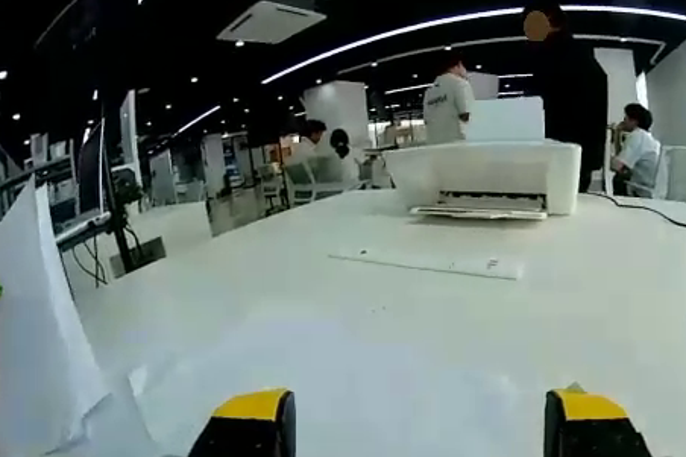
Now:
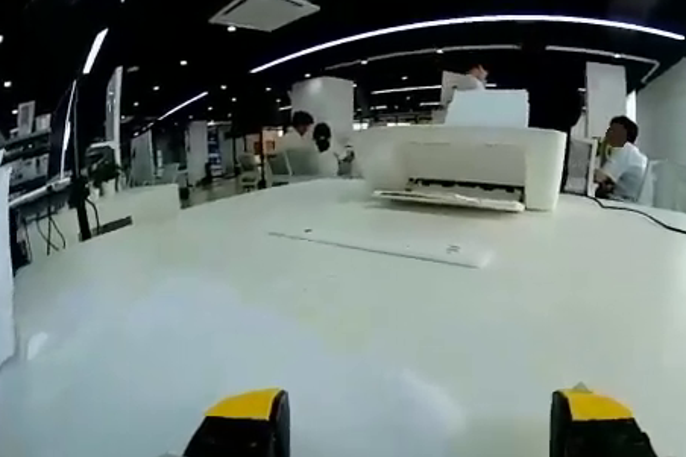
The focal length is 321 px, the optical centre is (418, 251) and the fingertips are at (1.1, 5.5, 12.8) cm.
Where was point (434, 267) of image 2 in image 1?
[478, 281]
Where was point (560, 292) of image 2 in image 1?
[580, 295]
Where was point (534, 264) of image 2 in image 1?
[559, 272]
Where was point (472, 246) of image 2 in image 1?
[506, 258]
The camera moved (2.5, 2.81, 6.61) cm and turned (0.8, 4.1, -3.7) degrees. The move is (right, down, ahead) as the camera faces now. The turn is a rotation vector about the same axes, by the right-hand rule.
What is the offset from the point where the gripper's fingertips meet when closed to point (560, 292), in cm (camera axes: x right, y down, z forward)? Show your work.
In image 1: (580, 295)
Lens distortion: too large to triangulate
Depth by eye ≈ 23.8 cm
Right of the camera ≈ 11.4 cm
Down from the camera ≈ 3.3 cm
From the fingertips = (right, down, depth) - fingertips = (11.4, 3.3, 23.8) - (1.1, 5.5, 12.8) = (10.3, -2.2, 11.0) cm
Between the fingers? no
